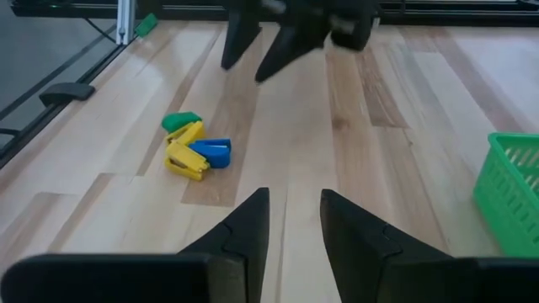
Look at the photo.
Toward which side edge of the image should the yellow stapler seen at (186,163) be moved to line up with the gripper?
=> Right
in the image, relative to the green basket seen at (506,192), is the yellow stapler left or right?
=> Left
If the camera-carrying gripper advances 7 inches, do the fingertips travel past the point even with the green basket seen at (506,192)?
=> Yes
